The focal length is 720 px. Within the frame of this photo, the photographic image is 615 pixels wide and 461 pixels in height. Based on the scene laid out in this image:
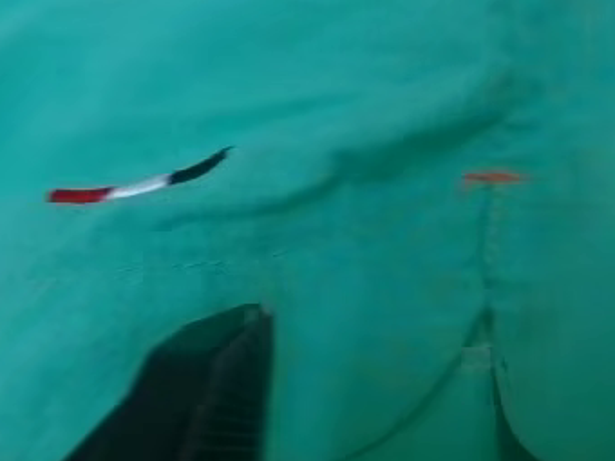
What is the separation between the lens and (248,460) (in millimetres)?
83

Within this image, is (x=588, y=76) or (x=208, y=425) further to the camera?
(x=588, y=76)

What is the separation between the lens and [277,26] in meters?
0.130

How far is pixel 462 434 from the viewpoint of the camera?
0.288ft

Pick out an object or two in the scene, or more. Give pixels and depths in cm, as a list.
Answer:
- small striped tag (136, 185): 12.8 cm

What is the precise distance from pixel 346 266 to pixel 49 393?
5.0 cm

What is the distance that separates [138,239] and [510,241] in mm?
60

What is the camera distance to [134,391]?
78 mm

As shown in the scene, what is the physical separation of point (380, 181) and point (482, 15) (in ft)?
0.106

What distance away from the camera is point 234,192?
114mm

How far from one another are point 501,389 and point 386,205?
3.4cm

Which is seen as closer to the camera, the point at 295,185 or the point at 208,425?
the point at 208,425

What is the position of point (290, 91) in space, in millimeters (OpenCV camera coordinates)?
(-3, -23, 123)

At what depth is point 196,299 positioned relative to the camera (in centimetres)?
11.3

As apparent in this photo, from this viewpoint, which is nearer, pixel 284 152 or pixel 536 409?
pixel 536 409

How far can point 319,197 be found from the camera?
0.111 meters

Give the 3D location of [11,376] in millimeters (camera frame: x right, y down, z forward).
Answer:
(-45, 23, 115)

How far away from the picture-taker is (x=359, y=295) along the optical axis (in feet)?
0.334
